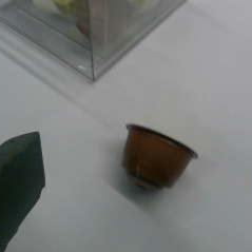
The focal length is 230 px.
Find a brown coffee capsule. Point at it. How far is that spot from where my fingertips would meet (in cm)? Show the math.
Where the fingertips would meet: pixel (148, 144), depth ≈ 11.2 cm
Brown coffee capsule: pixel (155, 157), depth ≈ 14.1 cm
Ahead = object depth - fingertip depth = 14.1 - 11.2 = 2.9 cm
Right of the fingertips ≈ 0.7 cm
Down from the fingertips ≈ 1.1 cm
Distance = √(ahead² + right² + down²) = √(2.9² + 0.7² + 1.1²) = 3.2 cm
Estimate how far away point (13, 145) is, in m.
0.078
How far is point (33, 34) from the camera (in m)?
0.243
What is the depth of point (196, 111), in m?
0.211
